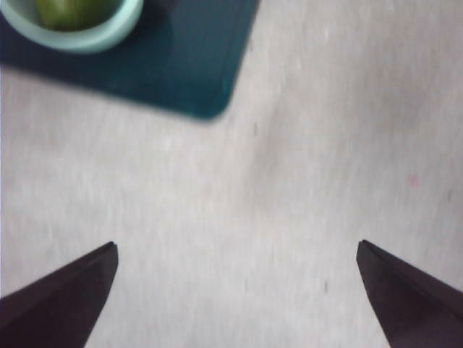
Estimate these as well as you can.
**From the camera's view, does the bowl at (79, 38) sit to the right or to the left of the tray at (181, 66)?**
left

**To get the avocado to the horizontal middle of the wrist-camera image, which way does it need to be moved sideways?**
right

**For the avocado to reach the tray at (181, 66), which vertical direction in the image does it need to move?**
down

